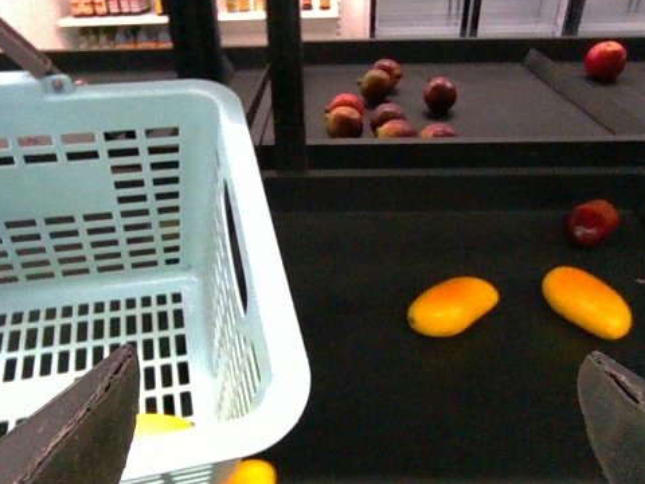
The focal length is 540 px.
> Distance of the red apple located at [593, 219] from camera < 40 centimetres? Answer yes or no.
No
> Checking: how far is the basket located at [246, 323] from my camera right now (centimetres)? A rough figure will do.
The basket located at [246, 323] appears at a camera distance of 29 centimetres.
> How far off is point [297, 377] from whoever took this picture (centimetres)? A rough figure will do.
From where the picture was taken, point [297, 377] is about 23 centimetres away.
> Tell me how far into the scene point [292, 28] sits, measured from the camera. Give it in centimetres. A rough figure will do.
The photo places point [292, 28] at a depth of 54 centimetres.
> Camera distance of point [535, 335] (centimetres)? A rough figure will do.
Seen from the camera, point [535, 335] lies at a depth of 66 centimetres.
